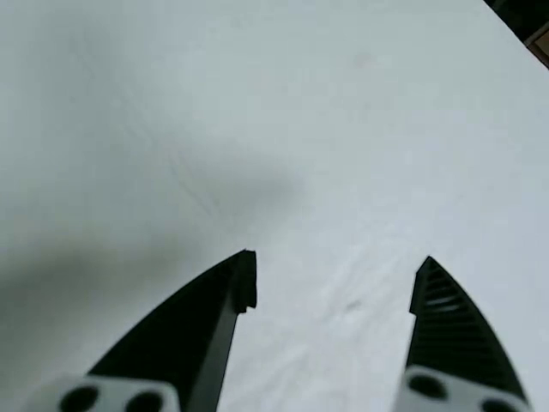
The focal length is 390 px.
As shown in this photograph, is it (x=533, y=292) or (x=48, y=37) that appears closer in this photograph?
(x=48, y=37)

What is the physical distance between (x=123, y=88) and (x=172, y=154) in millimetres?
38

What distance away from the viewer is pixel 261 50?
0.216 metres

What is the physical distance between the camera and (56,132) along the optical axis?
6.47 inches

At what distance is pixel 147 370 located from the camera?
0.081m

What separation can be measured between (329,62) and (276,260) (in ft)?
0.408

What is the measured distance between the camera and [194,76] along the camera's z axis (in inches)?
7.71

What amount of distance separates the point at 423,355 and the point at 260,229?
10.7 centimetres

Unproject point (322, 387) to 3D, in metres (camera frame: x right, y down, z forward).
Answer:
(0.024, 0.081, 0.170)

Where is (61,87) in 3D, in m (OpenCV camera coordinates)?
(-0.090, -0.050, 0.171)

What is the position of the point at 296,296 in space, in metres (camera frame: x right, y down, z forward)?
(0.013, 0.043, 0.178)

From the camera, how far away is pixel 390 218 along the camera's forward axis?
0.211m

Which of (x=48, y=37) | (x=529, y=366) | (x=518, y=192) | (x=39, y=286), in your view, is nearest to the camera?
(x=39, y=286)

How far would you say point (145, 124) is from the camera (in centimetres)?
17.9

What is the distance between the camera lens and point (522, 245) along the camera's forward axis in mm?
239

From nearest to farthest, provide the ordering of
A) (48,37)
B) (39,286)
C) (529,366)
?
(39,286)
(48,37)
(529,366)

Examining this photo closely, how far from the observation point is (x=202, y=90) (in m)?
0.195

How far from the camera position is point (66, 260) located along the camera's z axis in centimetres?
15.1

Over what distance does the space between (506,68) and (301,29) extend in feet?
0.556

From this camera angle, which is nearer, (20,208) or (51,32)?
(20,208)

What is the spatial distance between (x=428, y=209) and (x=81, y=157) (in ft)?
0.593

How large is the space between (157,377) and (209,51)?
16.8 cm
